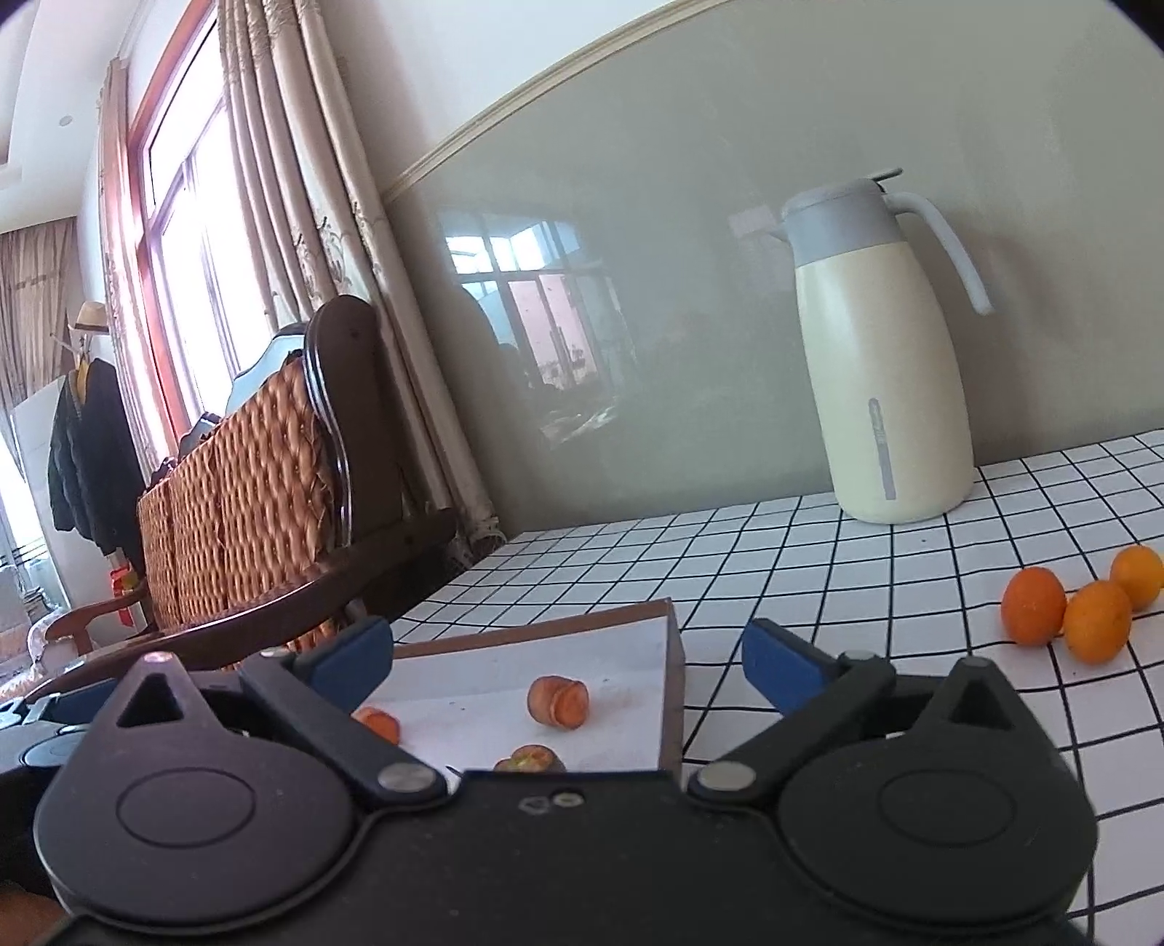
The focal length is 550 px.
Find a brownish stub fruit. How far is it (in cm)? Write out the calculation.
Position in the image: (555, 701)
Edge pixels: (527, 694), (589, 709)
Apparent span = √((589 − 527)² + (709 − 694)²) = 64 px
True span ≈ 3.6 cm
Distance = focal length × true span / apparent span = 550 × 3.6 / 64 = 30.9 cm
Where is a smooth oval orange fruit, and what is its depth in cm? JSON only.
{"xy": [1032, 599], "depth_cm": 18.7}
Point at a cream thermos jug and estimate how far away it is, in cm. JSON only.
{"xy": [882, 369], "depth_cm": 35.0}
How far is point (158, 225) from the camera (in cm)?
149.0
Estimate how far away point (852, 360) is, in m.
0.364
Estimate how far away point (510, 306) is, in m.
0.680
